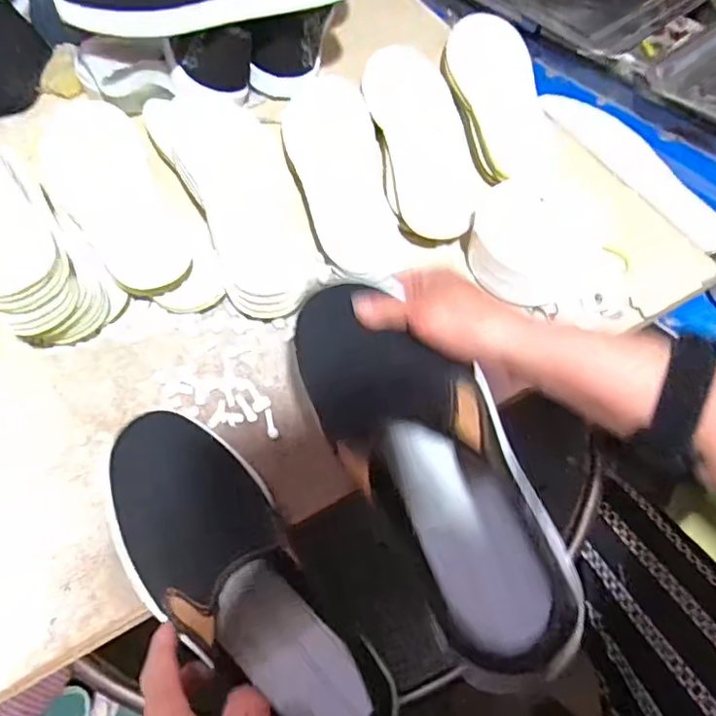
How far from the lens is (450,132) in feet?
1.894

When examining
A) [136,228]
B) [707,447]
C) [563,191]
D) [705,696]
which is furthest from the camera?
[563,191]

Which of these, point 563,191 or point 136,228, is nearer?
point 136,228

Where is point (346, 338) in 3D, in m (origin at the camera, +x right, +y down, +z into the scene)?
(-0.007, -0.013, 0.359)

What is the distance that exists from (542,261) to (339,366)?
0.254 metres

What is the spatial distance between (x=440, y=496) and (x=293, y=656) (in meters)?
0.140

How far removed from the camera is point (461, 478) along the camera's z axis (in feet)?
1.075

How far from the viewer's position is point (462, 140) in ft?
1.877

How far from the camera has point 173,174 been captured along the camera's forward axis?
0.527 m

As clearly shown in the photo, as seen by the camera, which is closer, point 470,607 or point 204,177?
point 470,607

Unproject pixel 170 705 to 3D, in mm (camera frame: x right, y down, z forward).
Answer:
(-92, 172, 280)

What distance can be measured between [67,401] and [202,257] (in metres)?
0.162

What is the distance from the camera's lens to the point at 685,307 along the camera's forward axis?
55.1 cm

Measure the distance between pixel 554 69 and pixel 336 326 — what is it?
612 mm

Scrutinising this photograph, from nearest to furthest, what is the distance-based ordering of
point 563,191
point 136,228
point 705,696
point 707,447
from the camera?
point 707,447 → point 705,696 → point 136,228 → point 563,191

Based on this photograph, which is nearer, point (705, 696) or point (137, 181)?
point (705, 696)

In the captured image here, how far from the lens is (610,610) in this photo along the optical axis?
18.83 inches

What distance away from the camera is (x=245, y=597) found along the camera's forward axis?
14.36 inches

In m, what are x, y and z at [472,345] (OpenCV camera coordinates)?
(0.066, -0.007, 0.330)

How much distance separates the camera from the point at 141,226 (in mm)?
499

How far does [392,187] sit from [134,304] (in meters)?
0.259

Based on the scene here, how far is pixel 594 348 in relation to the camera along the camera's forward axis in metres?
0.307

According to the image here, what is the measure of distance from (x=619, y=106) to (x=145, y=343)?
64.9 cm
